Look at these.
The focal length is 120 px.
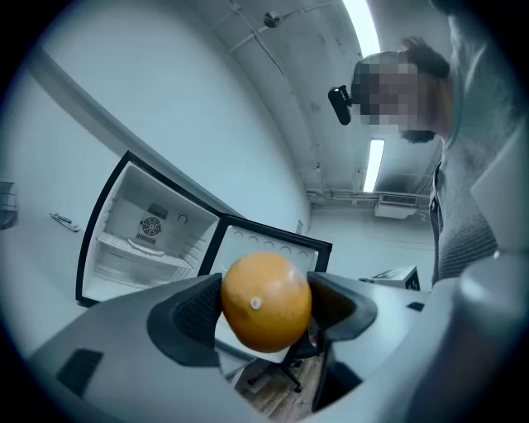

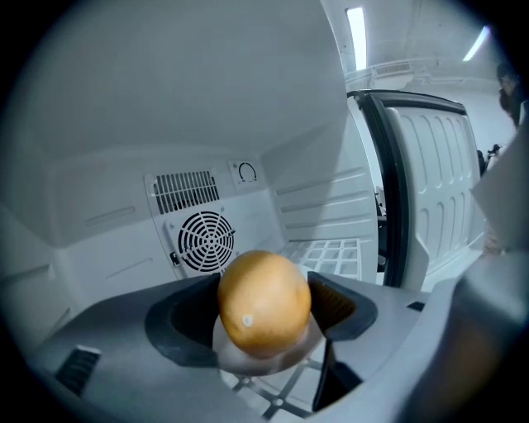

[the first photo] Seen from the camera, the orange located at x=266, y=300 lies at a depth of 58 mm.
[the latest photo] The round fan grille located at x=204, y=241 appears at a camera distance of 144 mm.
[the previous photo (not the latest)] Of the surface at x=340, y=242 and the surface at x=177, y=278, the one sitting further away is the surface at x=340, y=242.
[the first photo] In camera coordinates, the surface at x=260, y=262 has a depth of 73 mm.
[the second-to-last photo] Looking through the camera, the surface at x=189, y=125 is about 857 mm away.
